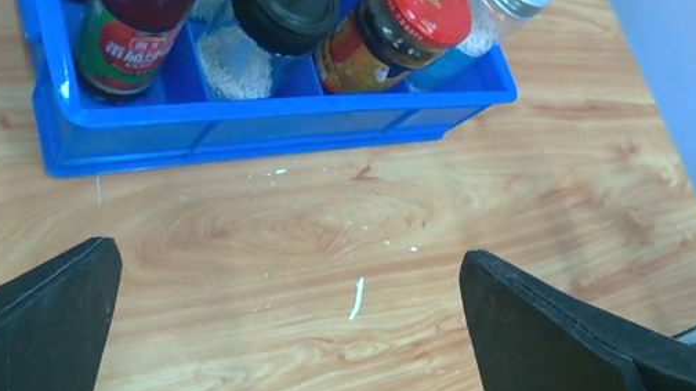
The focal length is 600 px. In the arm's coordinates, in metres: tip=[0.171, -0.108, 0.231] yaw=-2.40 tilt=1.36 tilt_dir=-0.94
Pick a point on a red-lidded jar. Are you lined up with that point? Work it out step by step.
Red-lidded jar: at (406, 24)
Going straight down, the gripper lands at: (97, 369)
Offset right in the image ≈ 0.118 m
Offset up in the image ≈ 0.186 m
Image right, in the arm's axes = (cos(yaw), sin(yaw)) = (cos(-2.40), sin(-2.40)) = (-0.737, -0.675)
Image up, in the arm's axes = (-sin(yaw), cos(yaw)) = (0.675, -0.737)
Move = offset right * image right + offset up * image up = 0.118 * (-0.737, -0.675) + 0.186 * (0.675, -0.737) = (0.039, -0.217) m
Target = tip + move = (0.171, -0.108) + (0.039, -0.217) = (0.210, -0.325) m
Distance to move = sqrt(0.039^2 + (-0.217)^2) = 0.220 m
Lined up (within 0.02 m)? 0.220 >= 0.02, so no
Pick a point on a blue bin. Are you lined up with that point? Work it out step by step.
Blue bin: at (170, 130)
Going straight down, the gripper lands at: (97, 369)
Offset right in the image ≈ 0.007 m
Offset up in the image ≈ 0.118 m
Image right, in the arm's axes = (cos(yaw), sin(yaw)) = (cos(-2.40), sin(-2.40)) = (-0.737, -0.675)
Image up, in the arm's axes = (-sin(yaw), cos(yaw)) = (0.675, -0.737)
Move = offset right * image right + offset up * image up = 0.007 * (-0.737, -0.675) + 0.118 * (0.675, -0.737) = (0.074, -0.092) m
Target = tip + move = (0.171, -0.108) + (0.074, -0.092) = (0.245, -0.200) m
Distance to move = sqrt(0.074^2 + (-0.092)^2) = 0.118 m
Lined up (within 0.02 m)? 0.118 >= 0.02, so no
